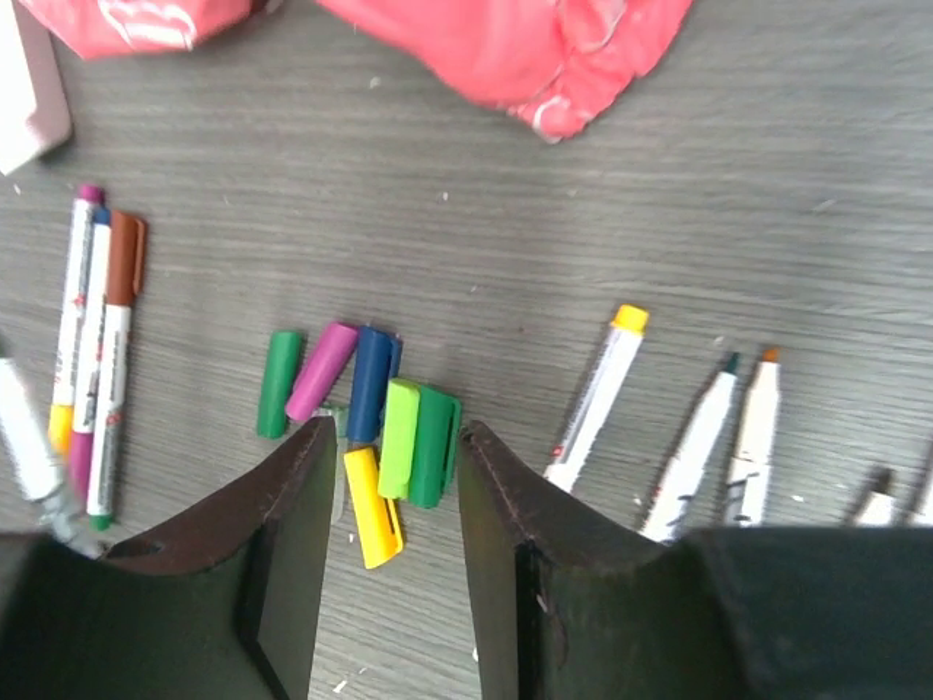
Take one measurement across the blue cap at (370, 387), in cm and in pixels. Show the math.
Real size ≈ 4.2 cm
Edge pixels: (361, 446), (380, 329)
Size in the image = √((380 − 361)² + (446 − 329)²) = 119 px
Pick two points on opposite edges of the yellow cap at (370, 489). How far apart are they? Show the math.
Real size ≈ 4.1 cm
Edge pixels: (362, 447), (386, 561)
Size in the image = √((386 − 362)² + (561 − 447)²) = 116 px
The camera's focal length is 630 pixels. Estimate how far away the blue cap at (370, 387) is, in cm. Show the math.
Depth = focal length × real size ÷ size in the image = 630 × 4.2 ÷ 119 = 22.2 cm
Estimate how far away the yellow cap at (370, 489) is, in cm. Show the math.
Depth = focal length × real size ÷ size in the image = 630 × 4.1 ÷ 116 = 22.3 cm
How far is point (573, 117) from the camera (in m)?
0.192
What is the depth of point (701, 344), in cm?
19.3
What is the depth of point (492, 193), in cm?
21.8
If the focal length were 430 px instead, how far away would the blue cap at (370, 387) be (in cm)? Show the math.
Depth = focal length × real size ÷ size in the image = 430 × 4.2 ÷ 119 = 15.2 cm
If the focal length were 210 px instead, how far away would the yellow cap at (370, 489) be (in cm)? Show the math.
Depth = focal length × real size ÷ size in the image = 210 × 4.1 ÷ 116 = 7.4 cm
